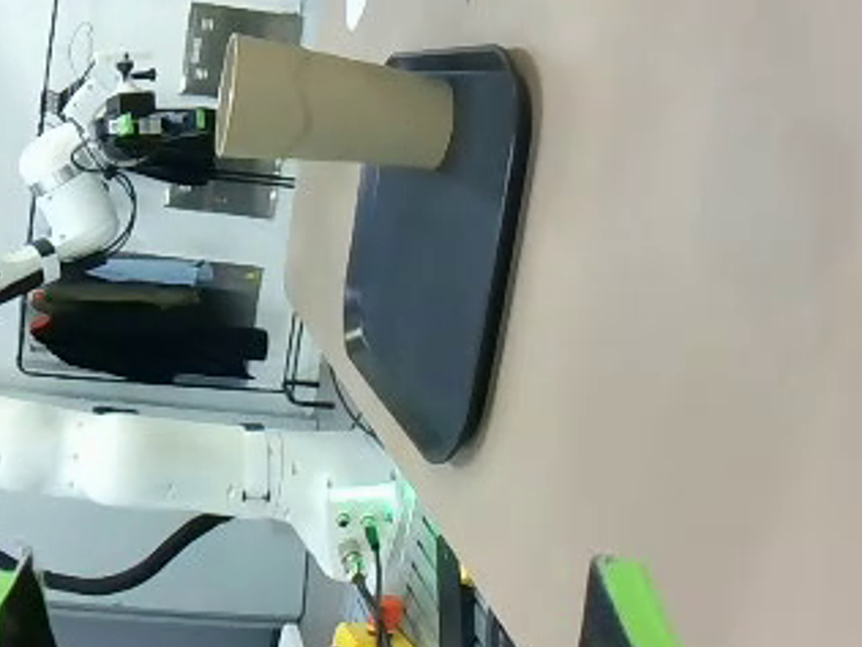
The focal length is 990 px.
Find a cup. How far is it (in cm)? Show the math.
Pixel: (301, 105)
Edges: (223, 95), (451, 116)
Span in pixels = sqrt((451 - 223)^2 + (116 - 95)^2) = 229 px
True span: about 15.9 cm
Distance = focal length * true span / span in pixels = 990 * 15.9 / 229 = 68.7 cm
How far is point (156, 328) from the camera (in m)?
4.381
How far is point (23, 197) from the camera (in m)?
4.470
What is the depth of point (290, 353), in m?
4.679
